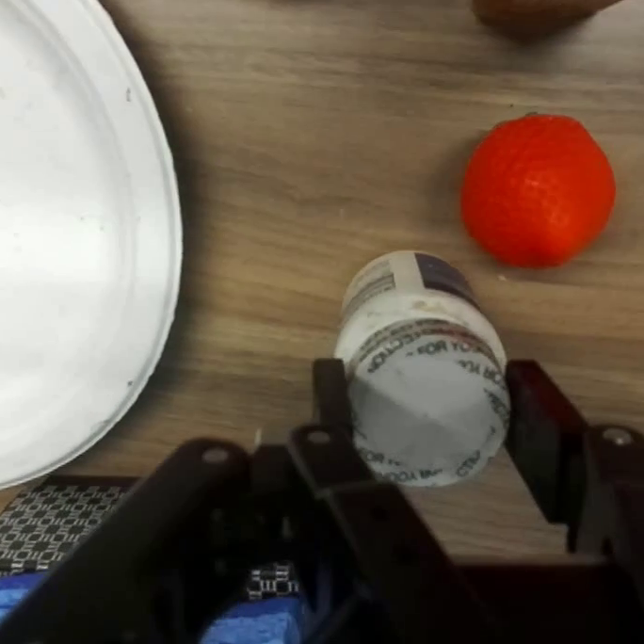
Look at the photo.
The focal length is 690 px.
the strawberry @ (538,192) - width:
4.3 cm
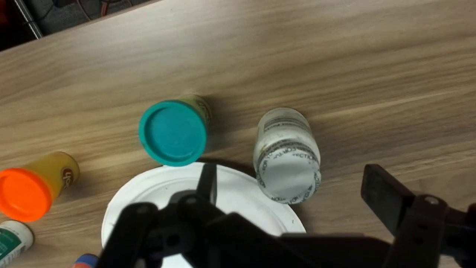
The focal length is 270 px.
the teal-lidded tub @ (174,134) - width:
5.1 cm
